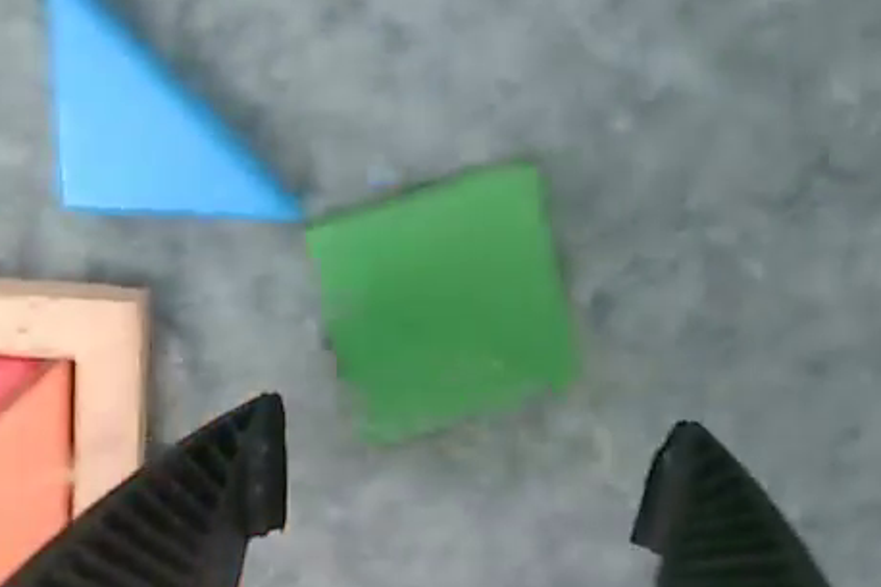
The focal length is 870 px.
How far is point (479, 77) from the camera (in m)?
0.140
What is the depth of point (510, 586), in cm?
16.2
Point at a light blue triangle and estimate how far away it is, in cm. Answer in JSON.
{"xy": [135, 137], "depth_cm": 13.1}
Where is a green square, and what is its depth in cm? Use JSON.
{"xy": [443, 297], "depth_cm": 14.1}
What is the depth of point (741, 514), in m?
0.102
